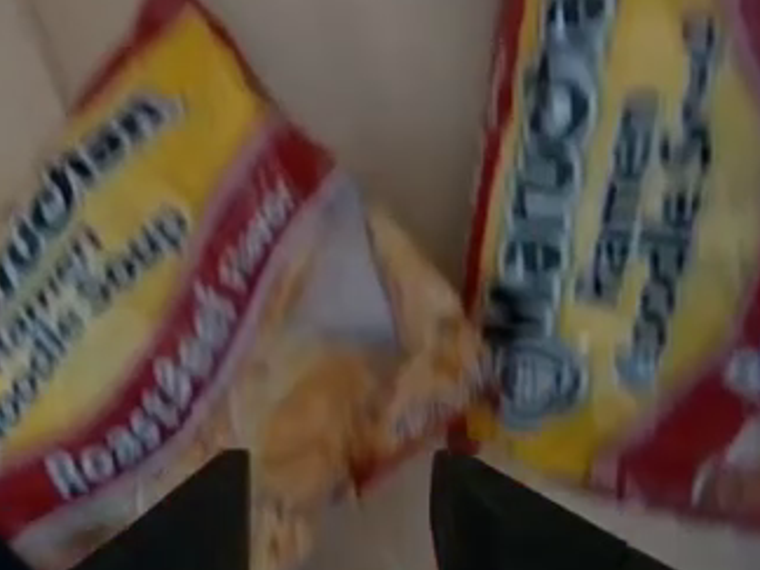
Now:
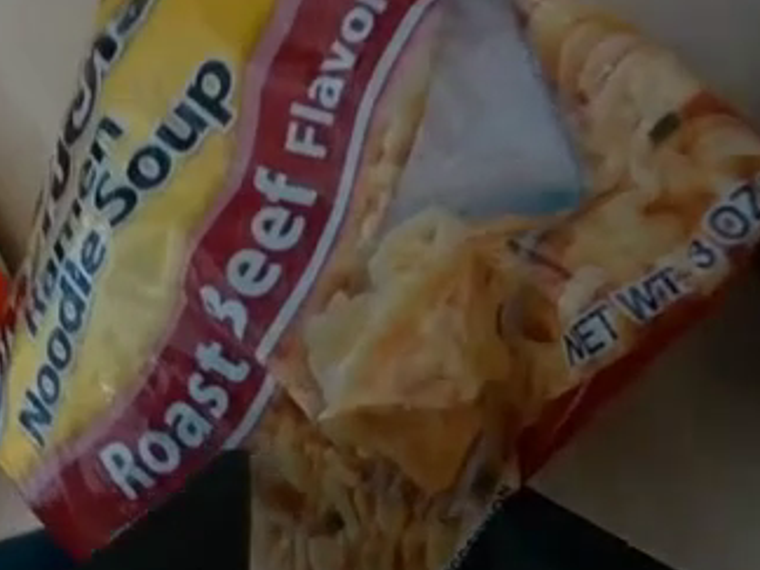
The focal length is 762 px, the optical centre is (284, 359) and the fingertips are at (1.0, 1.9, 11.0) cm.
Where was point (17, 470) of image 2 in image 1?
out of view
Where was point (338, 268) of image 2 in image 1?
[250, 358]
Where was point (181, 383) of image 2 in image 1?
[127, 419]
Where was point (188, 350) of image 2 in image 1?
[138, 398]
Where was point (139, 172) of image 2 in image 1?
[114, 273]
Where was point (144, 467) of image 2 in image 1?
[82, 476]
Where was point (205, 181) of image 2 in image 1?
[163, 289]
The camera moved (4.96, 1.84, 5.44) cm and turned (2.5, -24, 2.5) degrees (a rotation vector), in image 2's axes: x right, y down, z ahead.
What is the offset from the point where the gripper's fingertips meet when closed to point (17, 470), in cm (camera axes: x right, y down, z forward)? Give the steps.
Same point in image 1: out of view, so can't triangulate
Depth ≈ 13.5 cm
Right of the camera = (x − centre x) × depth / focal length = (17 − 284) × 13.5 / 762 = -4.7 cm
Down from the camera = (y − centre y) × depth / focal length = (470 − 359) × 13.5 / 762 = 2.0 cm
From the fingertips = (right, down, depth) − fingertips = (-4.7, 2.0, 13.5) − (1.0, 1.9, 11.0) = (-5.7, 0.1, 2.5) cm
Would the fingertips close on that exact spot? no
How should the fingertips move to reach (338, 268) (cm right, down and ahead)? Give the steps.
Same point in image 1: (250, 358)
Lens distortion: small
Without the rotation = (250, 358) rotated by (-2.5, 24, -2.5) degrees = (584, 387)
Shift in x = 584 − 338 = 246 px
Pixels from centre = 584 − 284 = 300 px
Depth = (focal length × move right − pixels from centre × move ahead) / shift = (762 × 4.96 − 300 × 5.44) / 246 = (3779.52 − 1632) / 246 = 2147.52 / 246 = 8.7 cm
Right of the camera = (x − centre x) × depth / focal length = (338 − 284) × 8.7 / 762 = 0.6 cm
Down from the camera = (y − centre y) × depth / focal length = (268 − 359) × 8.7 / 762 = -1.0 cm
From the fingertips = (right, down, depth) − fingertips = (0.6, -1.0, 8.7) − (1.0, 1.9, 11.0) = (-0.4, -2.9, -2.3) cm
Would the fingertips close on that exact spot? no
